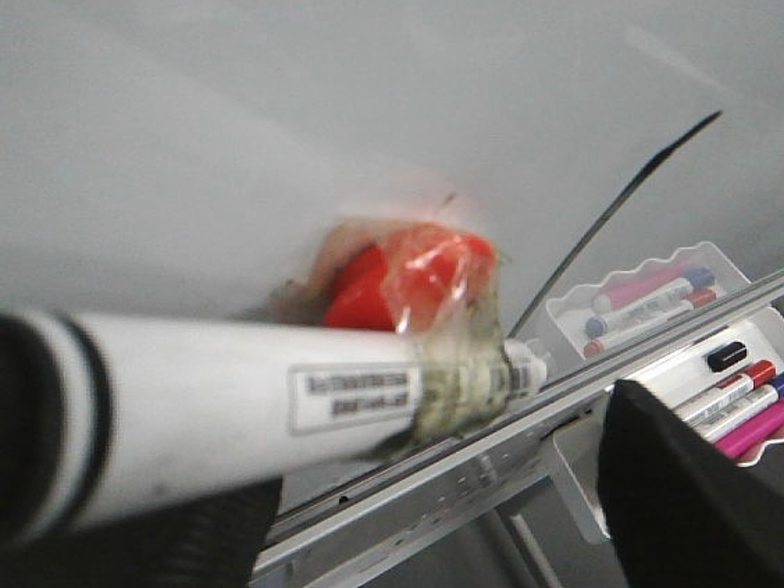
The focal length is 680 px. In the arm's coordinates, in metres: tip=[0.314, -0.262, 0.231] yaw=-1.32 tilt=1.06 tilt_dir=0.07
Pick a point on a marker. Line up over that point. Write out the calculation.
Marker: pixel (702, 406)
Going straight down, the gripper lands at: (443, 421)
Error right in the picture ~ 0.295 m
Error up in the picture ~ 0.165 m
Picture right, in the arm's axes = (cos(yaw), sin(yaw)) = (cos(-1.32), sin(-1.32)) = (0.248, -0.969)
Picture up, in the arm's axes = (-sin(yaw), cos(yaw)) = (0.969, 0.248)
Move = error right * picture right + error up * picture up = 0.295 * (0.248, -0.969) + 0.165 * (0.969, 0.248) = (0.233, -0.245) m
Goal = tip + move = (0.314, -0.262) + (0.233, -0.245) = (0.547, -0.507) m
Distance to move = sqrt(0.233**2 + (-0.245)**2) = 0.338 m
Already lined up (within 0.02 m)? 0.338 >= 0.02, so no
